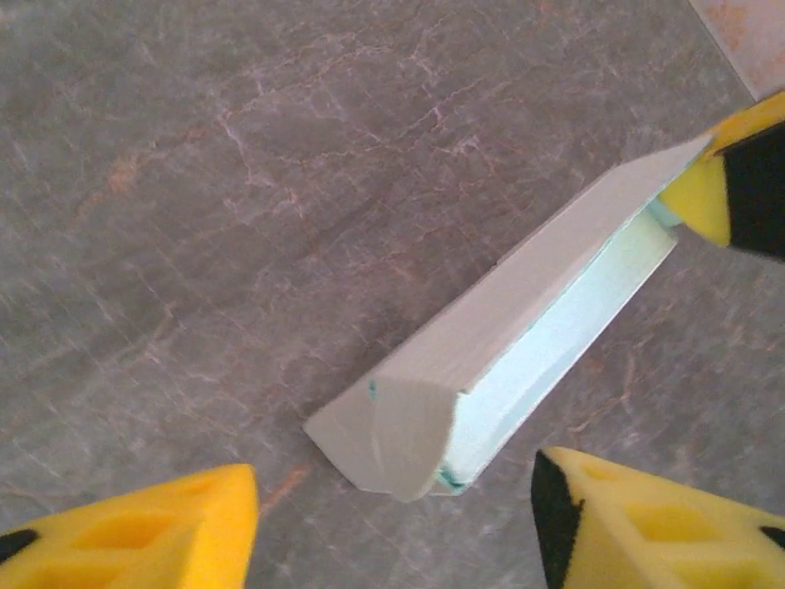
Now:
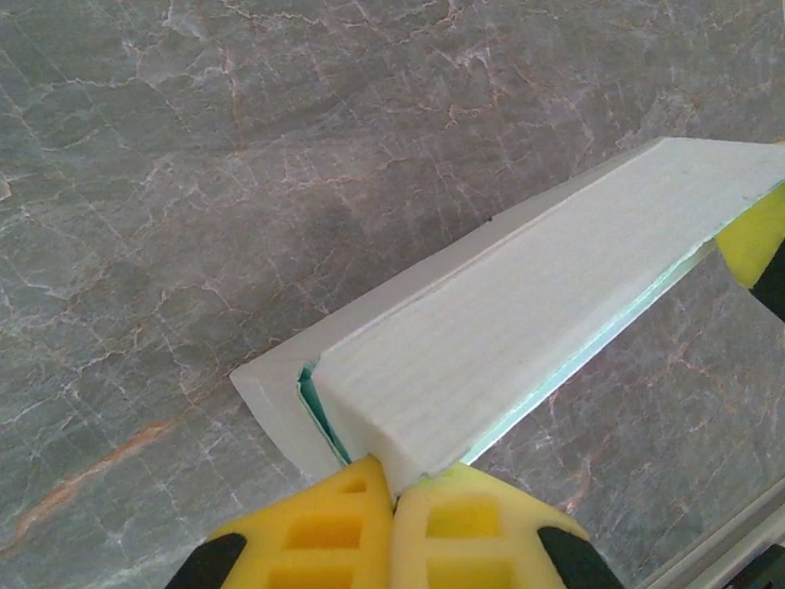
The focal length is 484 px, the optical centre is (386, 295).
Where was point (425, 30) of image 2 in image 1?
[424, 137]
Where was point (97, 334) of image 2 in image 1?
[242, 404]
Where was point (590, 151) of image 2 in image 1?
[585, 187]
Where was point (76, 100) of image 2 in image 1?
[201, 244]
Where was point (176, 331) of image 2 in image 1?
[296, 392]
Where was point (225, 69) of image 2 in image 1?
[291, 200]
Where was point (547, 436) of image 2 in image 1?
[632, 433]
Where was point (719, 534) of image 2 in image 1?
out of view
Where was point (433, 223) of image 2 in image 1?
[472, 272]
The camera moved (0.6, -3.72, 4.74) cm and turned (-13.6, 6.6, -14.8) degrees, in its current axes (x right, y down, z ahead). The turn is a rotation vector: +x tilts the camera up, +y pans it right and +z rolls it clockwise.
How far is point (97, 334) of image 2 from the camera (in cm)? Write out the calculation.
Same point in image 1: (242, 404)
Lens distortion: small
Corrected for the turn = (242, 404) rotated by (13.6, -6.6, 14.8) degrees = (173, 242)
Shift in y = 242 - 334 = -92 px
Pixels from centre = 242 - 295 = -53 px
Depth = (focal length × move down - pixels from centre × move ahead) / shift = (484 × (-3.72) - (-53) × 4.74) / (-92) = (-1800.48 - (-251.22)) / (-92) = -1549.26 / (-92) = 16.8 cm
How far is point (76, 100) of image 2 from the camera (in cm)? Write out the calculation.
Same point in image 1: (201, 244)
Lens distortion: small
Corrected for the turn = (201, 244) rotated by (13.6, -6.6, 14.8) degrees = (156, 57)
Shift in x = 156 - 76 = 80 px
Pixels from centre = 156 - 386 = -230 px
Depth = (focal length × move right - pixels from centre × move ahead) / shift = (484 × 0.6 - (-230) × 4.74) / 80 = (290.4 - (-1090.2)) / 80 = 1380.6 / 80 = 17.3 cm
